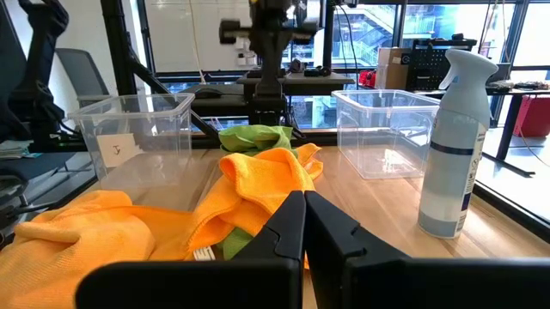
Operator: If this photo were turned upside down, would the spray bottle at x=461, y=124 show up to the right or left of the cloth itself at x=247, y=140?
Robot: left
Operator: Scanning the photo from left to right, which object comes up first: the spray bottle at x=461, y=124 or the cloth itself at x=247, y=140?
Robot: the cloth itself
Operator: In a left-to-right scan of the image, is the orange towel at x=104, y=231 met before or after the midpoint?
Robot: before
